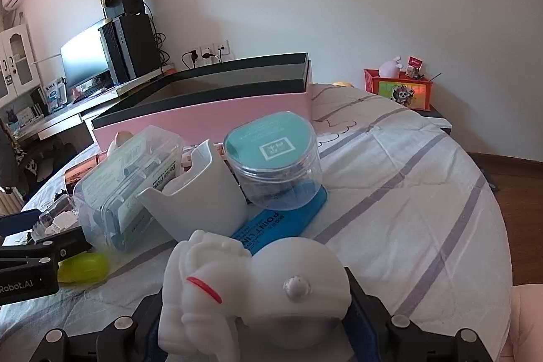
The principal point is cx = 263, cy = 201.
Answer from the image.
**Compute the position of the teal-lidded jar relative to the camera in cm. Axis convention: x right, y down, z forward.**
(0.7, -2.7, 12.7)

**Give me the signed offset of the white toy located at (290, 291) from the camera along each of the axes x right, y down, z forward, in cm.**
(1.0, 2.7, 7.9)

